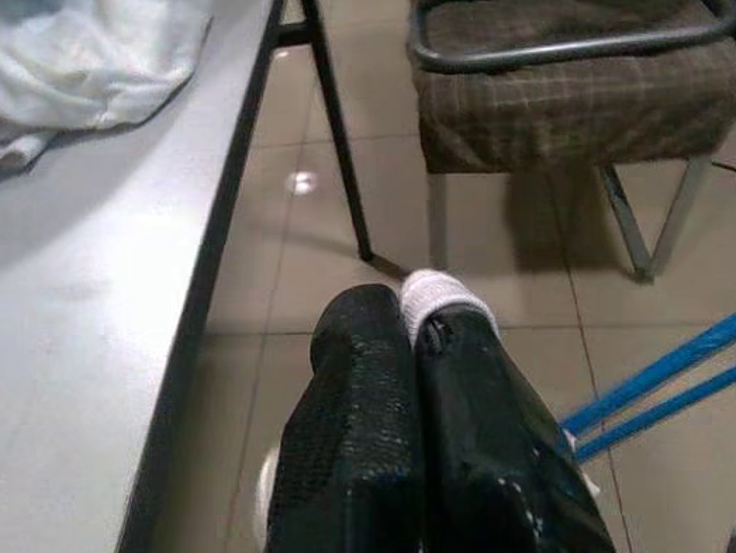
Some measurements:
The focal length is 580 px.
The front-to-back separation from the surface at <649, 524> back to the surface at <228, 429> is 17 centimeters.
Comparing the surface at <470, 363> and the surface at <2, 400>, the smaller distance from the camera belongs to the surface at <470, 363>.
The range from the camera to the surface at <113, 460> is 16 centimeters.
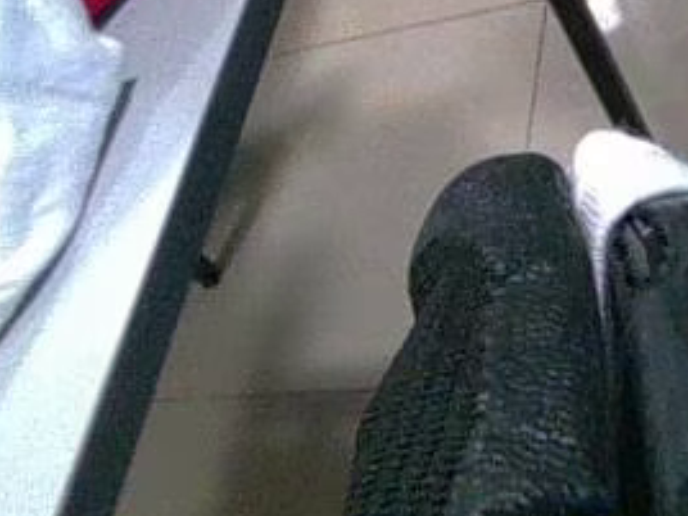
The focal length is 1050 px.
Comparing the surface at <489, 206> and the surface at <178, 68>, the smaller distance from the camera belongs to the surface at <489, 206>.
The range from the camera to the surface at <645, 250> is 7 centimeters.
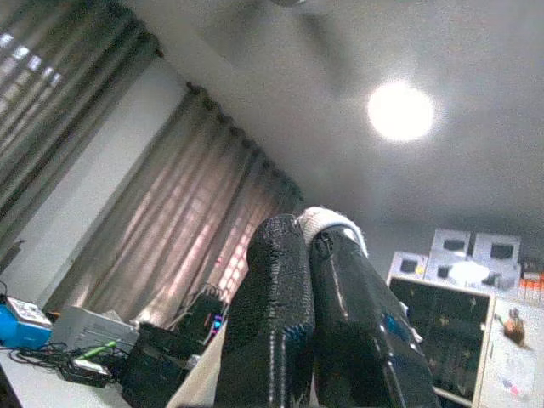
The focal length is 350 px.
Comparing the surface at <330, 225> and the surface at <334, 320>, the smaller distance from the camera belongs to the surface at <334, 320>.
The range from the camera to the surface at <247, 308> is 6 centimeters.
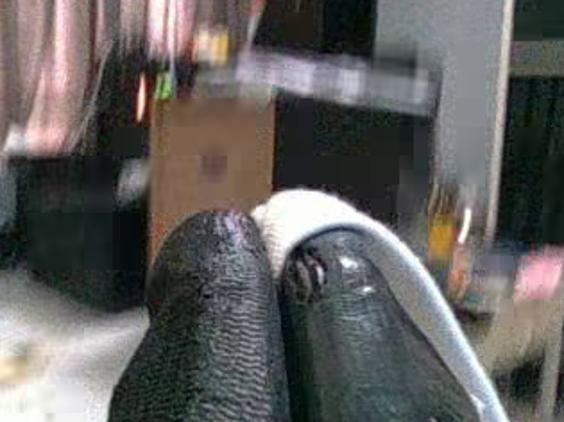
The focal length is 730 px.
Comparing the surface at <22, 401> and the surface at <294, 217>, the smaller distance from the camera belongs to the surface at <294, 217>.
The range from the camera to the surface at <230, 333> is 7 centimeters.
